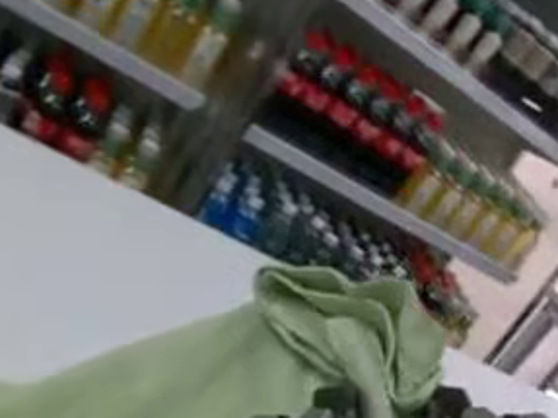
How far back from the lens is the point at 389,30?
~142.2cm
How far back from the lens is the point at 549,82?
~156.9cm
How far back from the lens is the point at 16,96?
~131.4cm
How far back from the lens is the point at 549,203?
~178.5cm
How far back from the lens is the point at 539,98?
~159.6cm
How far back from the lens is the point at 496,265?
~168.4cm
